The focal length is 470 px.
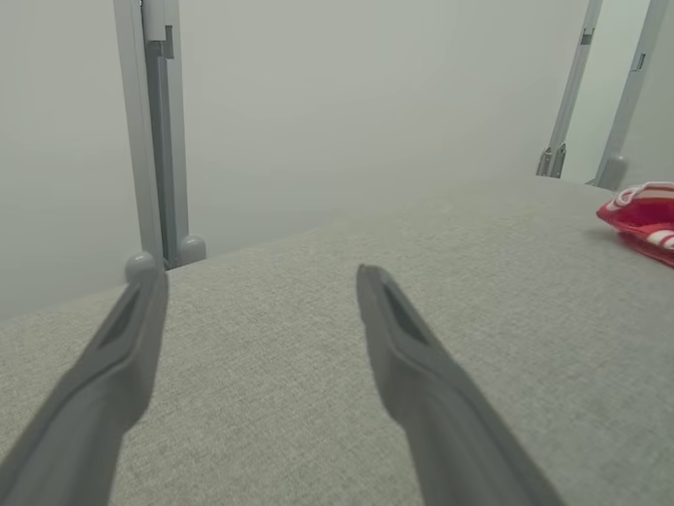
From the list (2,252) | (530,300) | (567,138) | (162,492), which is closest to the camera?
(162,492)

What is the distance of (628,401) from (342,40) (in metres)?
0.58

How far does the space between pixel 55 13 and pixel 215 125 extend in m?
0.22

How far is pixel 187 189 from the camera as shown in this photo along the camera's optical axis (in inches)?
23.39

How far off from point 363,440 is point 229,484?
0.173ft

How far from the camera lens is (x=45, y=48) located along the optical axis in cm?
41.4

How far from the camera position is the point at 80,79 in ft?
1.47

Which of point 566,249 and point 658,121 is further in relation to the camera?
point 658,121

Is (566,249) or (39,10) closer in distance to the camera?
(566,249)

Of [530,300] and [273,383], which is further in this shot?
[530,300]

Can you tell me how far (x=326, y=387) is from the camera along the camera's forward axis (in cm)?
20.7

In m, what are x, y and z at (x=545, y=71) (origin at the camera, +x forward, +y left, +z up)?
(1.060, -0.439, 0.385)

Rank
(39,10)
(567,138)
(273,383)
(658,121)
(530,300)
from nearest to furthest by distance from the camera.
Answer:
(273,383)
(530,300)
(39,10)
(658,121)
(567,138)

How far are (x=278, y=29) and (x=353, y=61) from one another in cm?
14.3

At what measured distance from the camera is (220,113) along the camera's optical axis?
0.58 meters

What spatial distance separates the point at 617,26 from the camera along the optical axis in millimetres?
1080

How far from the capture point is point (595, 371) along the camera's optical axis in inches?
9.17

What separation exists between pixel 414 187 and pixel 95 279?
59.3 centimetres

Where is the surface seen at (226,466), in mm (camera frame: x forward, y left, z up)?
(166, 39, -77)

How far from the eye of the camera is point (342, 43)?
66.5 centimetres

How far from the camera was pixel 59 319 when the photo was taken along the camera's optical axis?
0.25 metres

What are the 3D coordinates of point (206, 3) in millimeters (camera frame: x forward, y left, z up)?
(514, 146, 282)

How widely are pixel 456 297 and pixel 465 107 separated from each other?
0.71m
